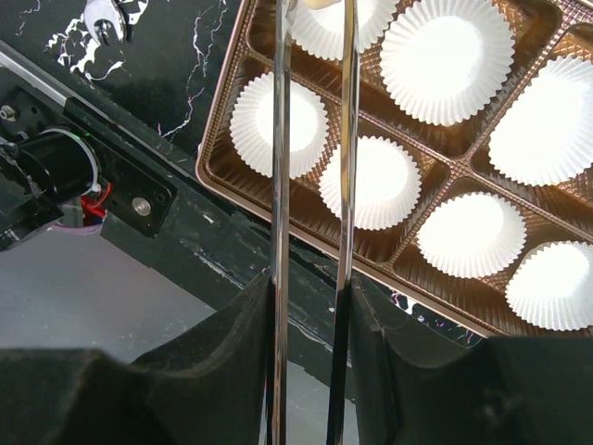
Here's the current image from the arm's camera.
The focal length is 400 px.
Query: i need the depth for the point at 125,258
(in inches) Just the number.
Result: 17.9
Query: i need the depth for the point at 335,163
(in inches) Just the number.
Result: 11.3
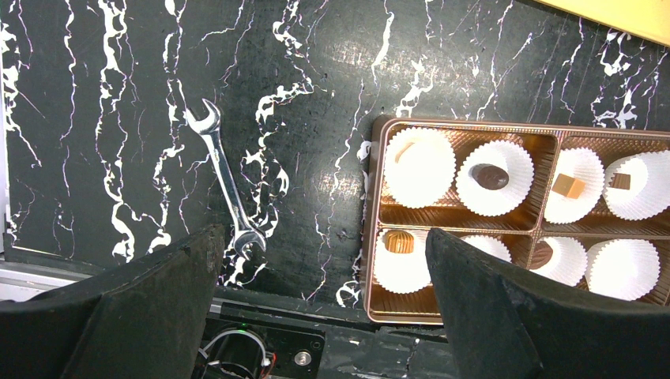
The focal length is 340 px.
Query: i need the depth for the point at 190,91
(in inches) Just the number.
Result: 13.0
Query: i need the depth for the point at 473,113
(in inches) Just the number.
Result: 13.4
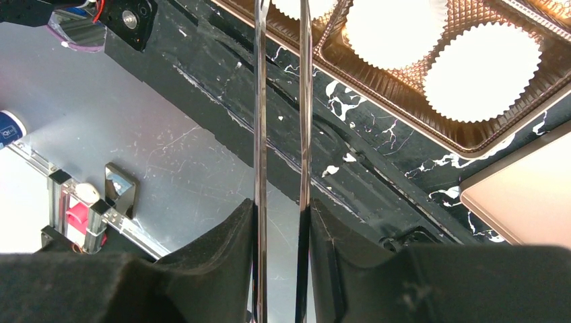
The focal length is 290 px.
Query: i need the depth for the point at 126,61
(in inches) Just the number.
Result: 15.4
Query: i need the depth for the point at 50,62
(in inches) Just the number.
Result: 17.8
